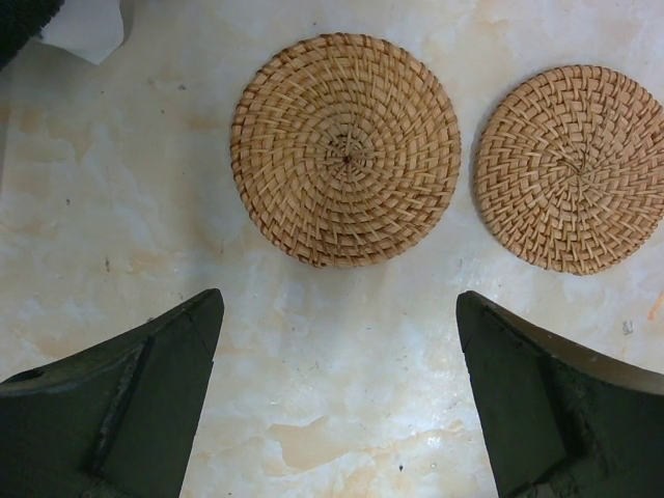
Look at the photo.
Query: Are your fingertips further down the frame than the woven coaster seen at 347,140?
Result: yes
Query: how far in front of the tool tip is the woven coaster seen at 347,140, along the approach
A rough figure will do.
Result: ~3 inches
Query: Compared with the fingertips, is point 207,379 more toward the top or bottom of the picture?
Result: bottom
